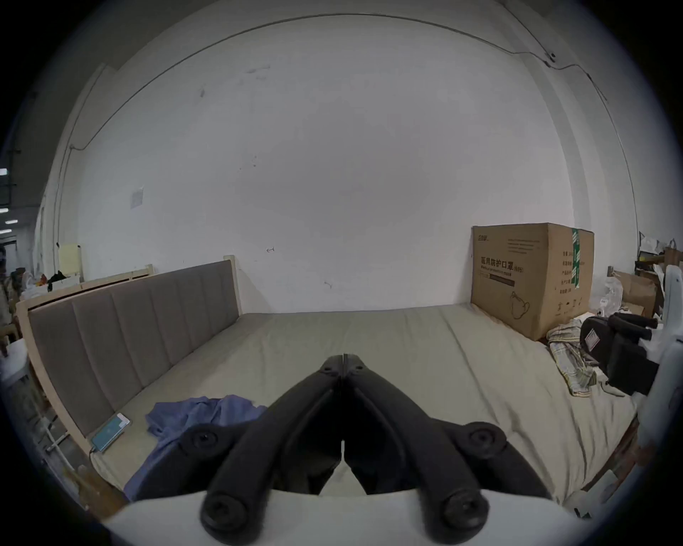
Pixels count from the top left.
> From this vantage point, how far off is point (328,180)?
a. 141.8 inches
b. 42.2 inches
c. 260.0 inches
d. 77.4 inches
b.
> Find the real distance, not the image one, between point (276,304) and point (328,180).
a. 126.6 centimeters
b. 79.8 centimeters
b.
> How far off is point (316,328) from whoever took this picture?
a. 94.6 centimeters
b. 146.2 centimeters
a.
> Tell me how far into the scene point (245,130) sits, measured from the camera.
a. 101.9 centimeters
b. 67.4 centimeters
a.
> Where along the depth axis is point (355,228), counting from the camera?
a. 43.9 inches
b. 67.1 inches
a.
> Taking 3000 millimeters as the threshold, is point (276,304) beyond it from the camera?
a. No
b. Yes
a.
